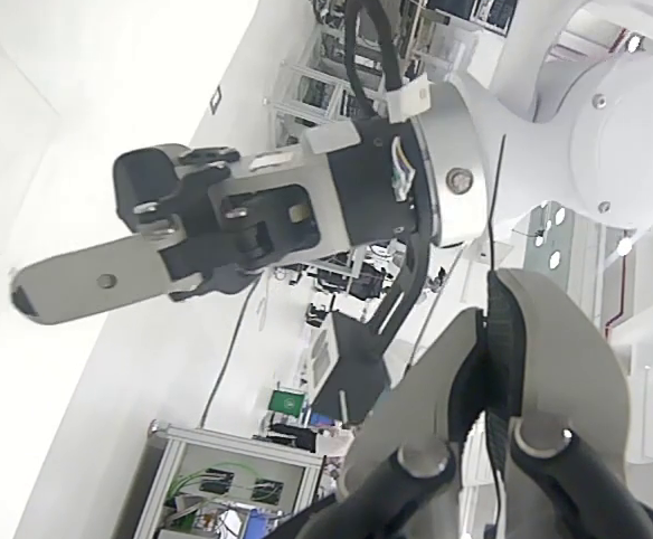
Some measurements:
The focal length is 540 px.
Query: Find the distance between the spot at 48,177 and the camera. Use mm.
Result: 464 millimetres.
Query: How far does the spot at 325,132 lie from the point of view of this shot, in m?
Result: 0.236 metres.
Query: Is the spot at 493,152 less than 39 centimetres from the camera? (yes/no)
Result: Yes.
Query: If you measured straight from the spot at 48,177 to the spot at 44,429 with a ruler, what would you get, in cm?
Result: 24.7 centimetres.
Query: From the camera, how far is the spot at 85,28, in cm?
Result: 45.2 centimetres.
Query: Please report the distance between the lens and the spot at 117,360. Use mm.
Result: 2576 millimetres.
